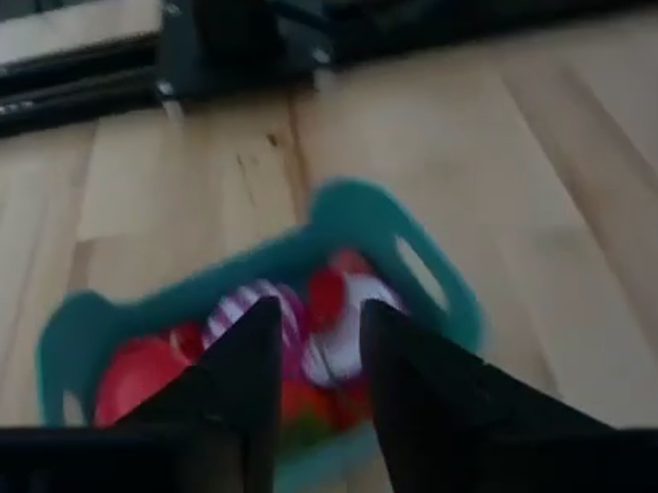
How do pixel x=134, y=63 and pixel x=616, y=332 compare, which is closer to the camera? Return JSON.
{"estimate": "pixel x=616, y=332"}
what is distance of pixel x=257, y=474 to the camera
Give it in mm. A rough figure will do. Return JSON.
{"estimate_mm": 69}
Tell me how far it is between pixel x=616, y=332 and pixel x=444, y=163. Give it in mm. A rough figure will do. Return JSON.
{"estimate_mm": 125}
